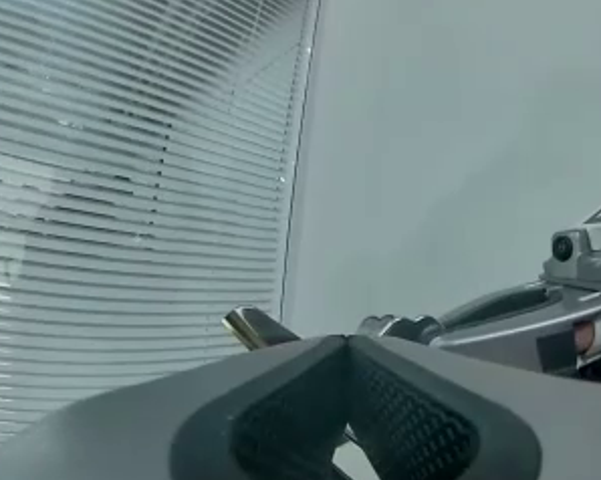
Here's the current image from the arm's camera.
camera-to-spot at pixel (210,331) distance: 24.6 inches
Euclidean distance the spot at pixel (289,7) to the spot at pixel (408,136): 18.9 inches
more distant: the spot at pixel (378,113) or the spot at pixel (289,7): the spot at pixel (378,113)
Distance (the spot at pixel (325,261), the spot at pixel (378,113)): 18.3 inches
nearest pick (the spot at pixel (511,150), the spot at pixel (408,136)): the spot at pixel (511,150)
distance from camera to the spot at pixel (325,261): 28.9 inches
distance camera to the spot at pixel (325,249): 28.8 inches
